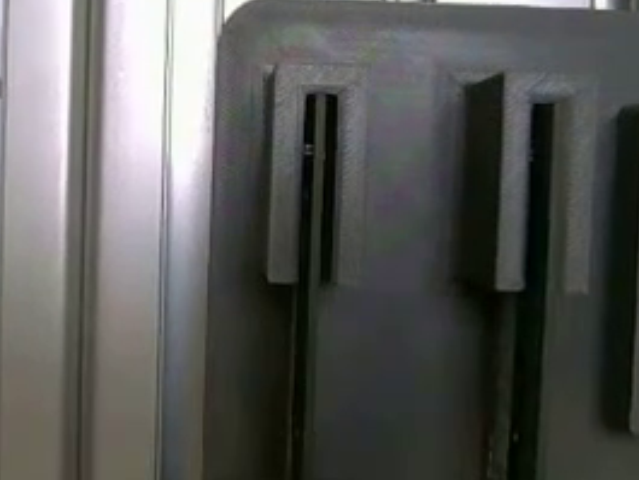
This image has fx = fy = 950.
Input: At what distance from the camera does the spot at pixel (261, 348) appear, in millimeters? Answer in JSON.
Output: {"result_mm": 175}
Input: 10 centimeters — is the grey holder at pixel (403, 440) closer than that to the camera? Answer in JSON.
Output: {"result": false}
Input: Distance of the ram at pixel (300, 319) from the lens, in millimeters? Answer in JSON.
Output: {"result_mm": 164}
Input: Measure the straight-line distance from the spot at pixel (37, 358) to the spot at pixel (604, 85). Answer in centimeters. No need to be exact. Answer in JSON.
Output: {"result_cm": 12}
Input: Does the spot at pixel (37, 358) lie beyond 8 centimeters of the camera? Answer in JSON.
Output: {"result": true}
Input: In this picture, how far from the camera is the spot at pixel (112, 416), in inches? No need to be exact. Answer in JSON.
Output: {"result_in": 7}
